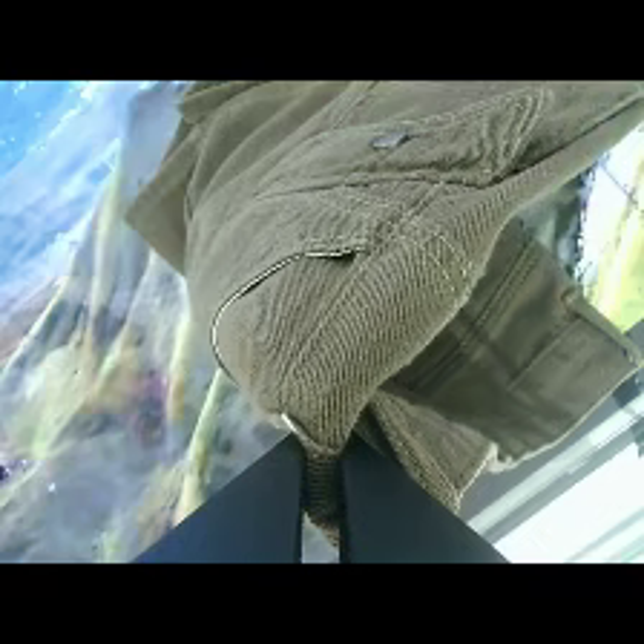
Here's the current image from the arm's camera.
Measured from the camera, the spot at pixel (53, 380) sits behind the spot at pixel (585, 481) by 5.4 inches.
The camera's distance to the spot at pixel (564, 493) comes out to 17.8 inches.
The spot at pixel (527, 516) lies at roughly 18.2 inches from the camera.
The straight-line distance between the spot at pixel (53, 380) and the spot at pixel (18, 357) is 1.8 inches.
